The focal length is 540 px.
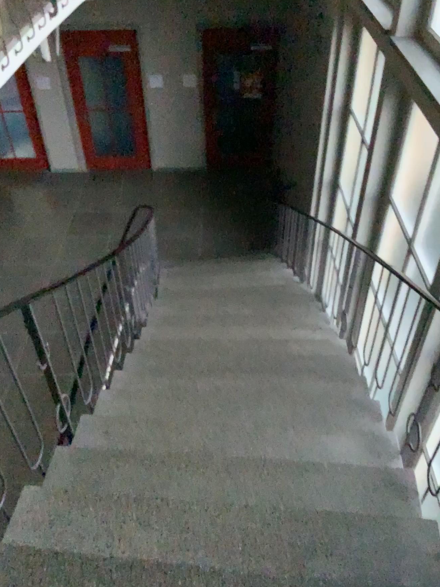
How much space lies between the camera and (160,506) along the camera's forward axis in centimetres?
211

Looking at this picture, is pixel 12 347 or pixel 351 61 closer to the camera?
pixel 12 347

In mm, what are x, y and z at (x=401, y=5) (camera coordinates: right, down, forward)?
(1202, -1901, 3513)

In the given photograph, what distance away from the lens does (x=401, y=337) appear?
3962mm

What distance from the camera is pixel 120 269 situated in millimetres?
3842

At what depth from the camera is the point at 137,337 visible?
162 inches

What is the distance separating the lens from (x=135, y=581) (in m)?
1.73

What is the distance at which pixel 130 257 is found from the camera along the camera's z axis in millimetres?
4229

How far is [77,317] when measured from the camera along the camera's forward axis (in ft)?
9.22

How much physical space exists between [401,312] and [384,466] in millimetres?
1877

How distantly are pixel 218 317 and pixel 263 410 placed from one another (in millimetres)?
1760

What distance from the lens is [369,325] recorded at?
4523 mm

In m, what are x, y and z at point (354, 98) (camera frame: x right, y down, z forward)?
(1.20, -1.74, 4.77)

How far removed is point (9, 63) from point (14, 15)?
0.51 metres

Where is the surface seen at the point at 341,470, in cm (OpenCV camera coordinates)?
(54, 79, 239)

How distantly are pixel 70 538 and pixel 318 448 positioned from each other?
47.5 inches

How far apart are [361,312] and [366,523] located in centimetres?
283

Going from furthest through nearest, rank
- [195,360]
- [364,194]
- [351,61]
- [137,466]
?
[351,61]
[364,194]
[195,360]
[137,466]

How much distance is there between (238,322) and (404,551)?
2.74 metres

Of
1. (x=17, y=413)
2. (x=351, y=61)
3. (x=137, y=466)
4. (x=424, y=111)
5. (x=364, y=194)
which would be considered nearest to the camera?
(x=17, y=413)

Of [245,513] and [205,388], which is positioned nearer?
[245,513]

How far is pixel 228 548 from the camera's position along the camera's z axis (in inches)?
75.4

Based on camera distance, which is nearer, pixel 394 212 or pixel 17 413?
pixel 17 413
